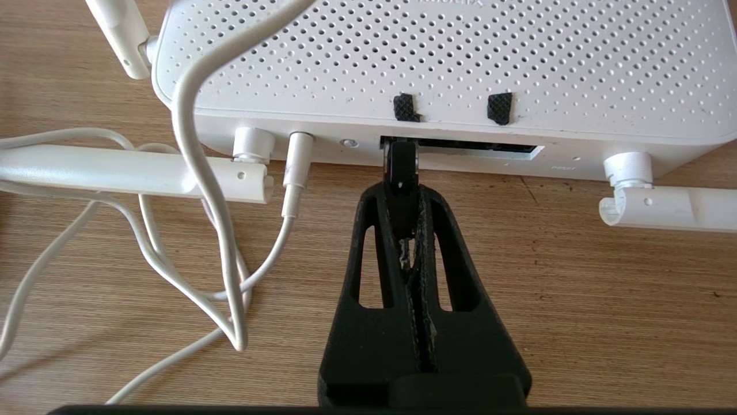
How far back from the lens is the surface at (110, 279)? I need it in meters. 0.156 m
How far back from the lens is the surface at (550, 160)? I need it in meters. 0.149 m
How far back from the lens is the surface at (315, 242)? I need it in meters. 0.159 m
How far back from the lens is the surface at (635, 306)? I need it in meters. 0.150 m
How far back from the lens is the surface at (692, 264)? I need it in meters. 0.155 m
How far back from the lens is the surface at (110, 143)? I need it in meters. 0.167 m
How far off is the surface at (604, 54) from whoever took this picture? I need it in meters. 0.137 m
